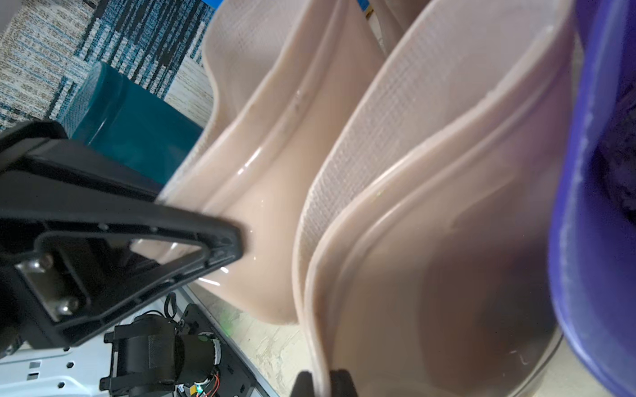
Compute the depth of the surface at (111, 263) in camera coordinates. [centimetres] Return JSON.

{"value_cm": 13.8}

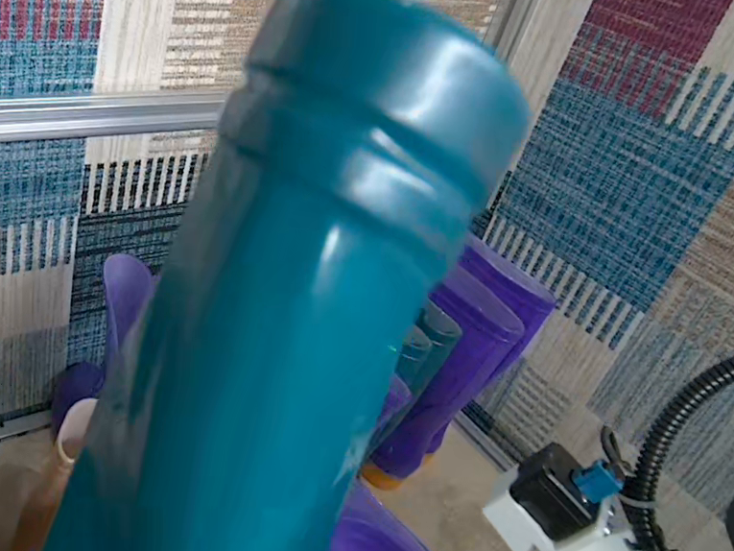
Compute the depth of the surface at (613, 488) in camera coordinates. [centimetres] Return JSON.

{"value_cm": 38.2}

